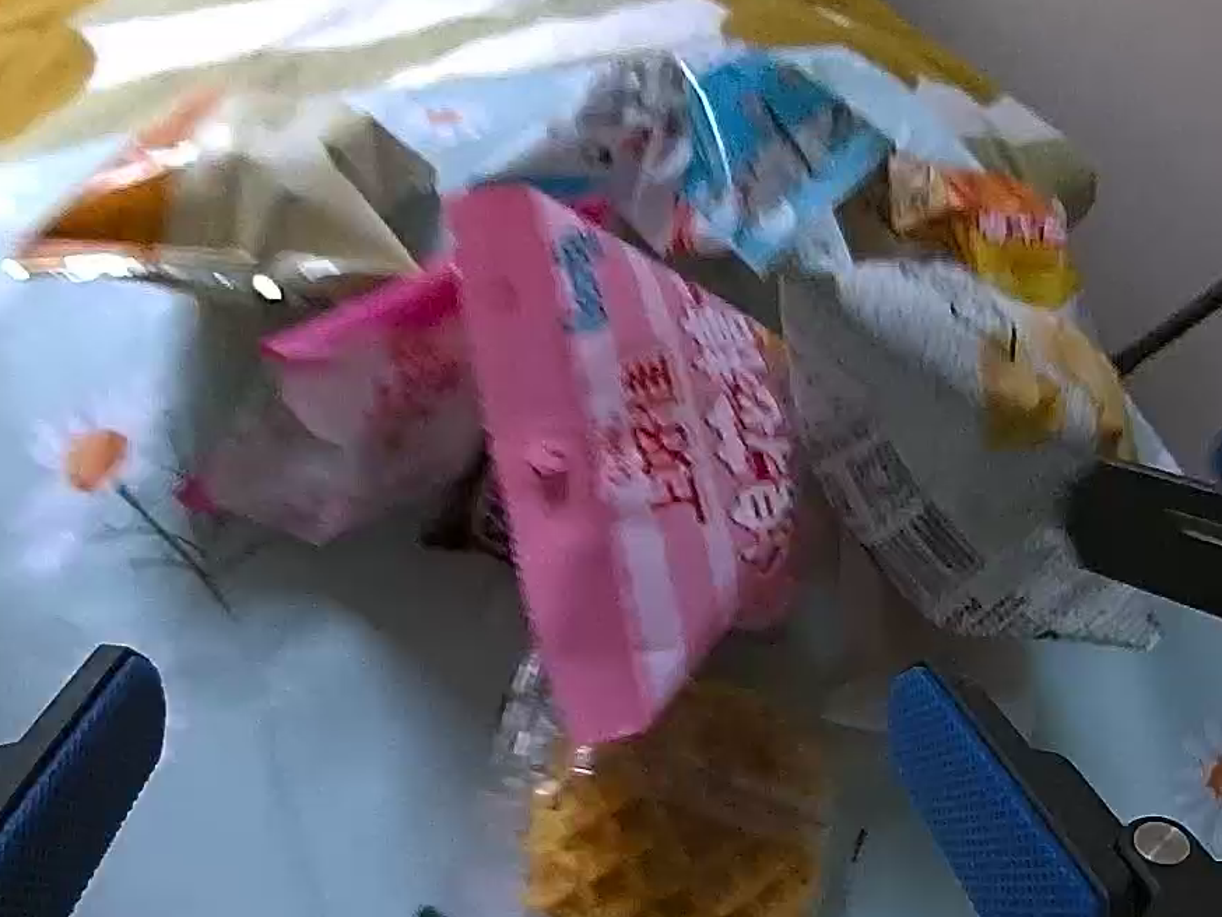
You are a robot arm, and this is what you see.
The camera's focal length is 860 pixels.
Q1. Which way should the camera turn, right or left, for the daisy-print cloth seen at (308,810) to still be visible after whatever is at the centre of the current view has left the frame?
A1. Left.

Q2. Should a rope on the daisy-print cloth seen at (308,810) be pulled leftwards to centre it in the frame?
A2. No.

